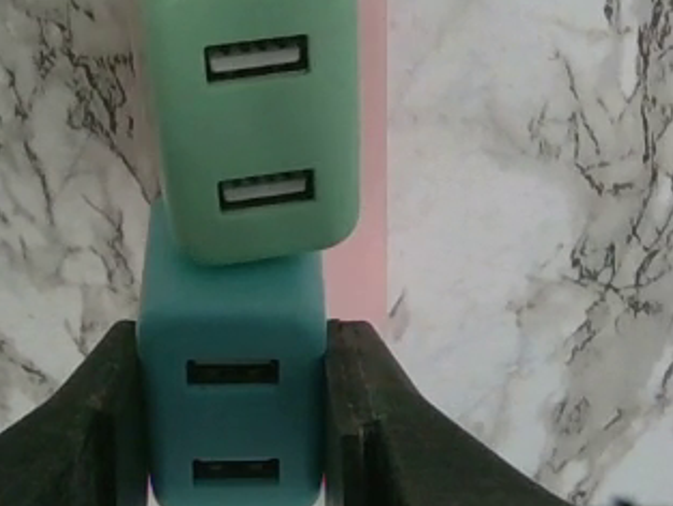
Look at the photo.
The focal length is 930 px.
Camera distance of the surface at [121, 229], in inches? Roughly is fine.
8 inches.

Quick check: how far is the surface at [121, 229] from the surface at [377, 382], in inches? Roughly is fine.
4 inches.

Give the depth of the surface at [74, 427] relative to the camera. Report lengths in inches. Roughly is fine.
4 inches.

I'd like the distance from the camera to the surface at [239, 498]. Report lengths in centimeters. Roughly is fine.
13 centimeters.

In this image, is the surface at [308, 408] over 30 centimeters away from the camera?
No.

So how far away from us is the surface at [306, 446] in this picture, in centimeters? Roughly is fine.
13 centimeters.

